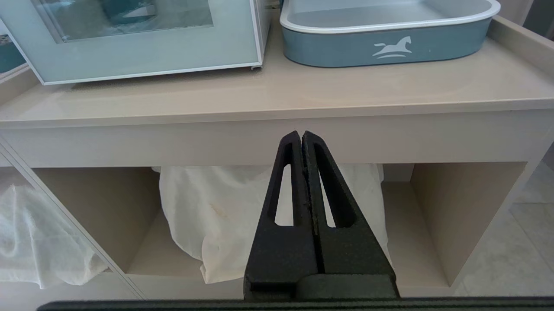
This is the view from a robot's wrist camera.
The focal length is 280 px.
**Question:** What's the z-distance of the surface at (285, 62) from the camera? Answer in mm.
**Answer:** 481 millimetres

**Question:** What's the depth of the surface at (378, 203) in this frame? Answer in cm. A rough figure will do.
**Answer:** 65 centimetres

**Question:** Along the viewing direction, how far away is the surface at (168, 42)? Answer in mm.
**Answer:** 426 millimetres

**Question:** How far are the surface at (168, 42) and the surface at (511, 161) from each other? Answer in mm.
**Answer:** 578 millimetres

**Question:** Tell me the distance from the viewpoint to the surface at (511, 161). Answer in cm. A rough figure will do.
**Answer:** 45 centimetres

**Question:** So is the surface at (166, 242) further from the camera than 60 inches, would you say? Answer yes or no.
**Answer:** No

